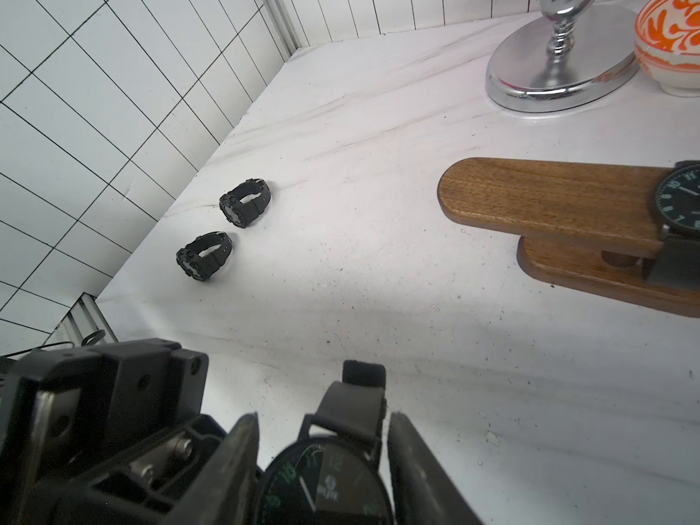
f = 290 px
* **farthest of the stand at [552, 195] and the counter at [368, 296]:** The counter
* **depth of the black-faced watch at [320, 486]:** 0.079 meters
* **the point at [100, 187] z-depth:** 0.521 meters
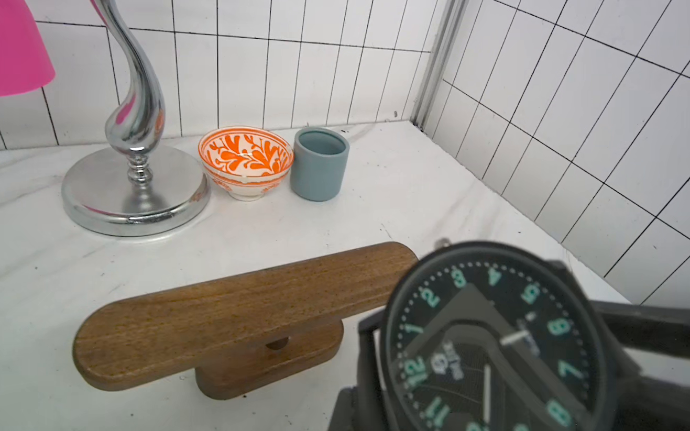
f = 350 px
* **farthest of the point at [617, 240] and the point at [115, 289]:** The point at [617, 240]
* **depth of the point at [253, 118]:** 0.628 meters
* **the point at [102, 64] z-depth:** 0.469 meters
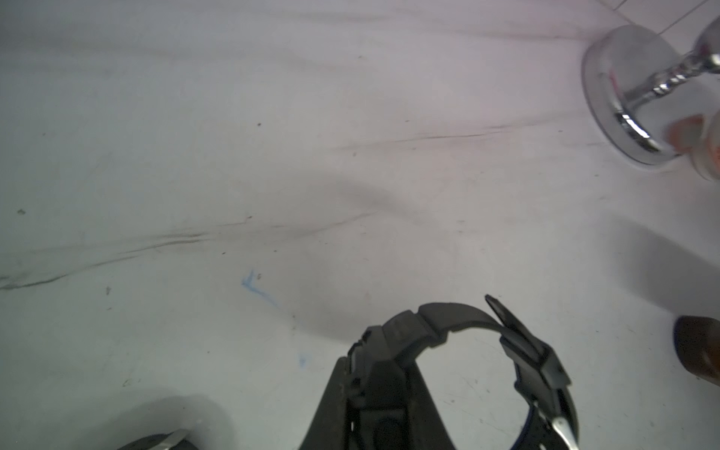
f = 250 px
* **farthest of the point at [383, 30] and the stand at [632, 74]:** The stand at [632, 74]
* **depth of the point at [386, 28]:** 0.205 meters
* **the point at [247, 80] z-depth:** 0.166 meters
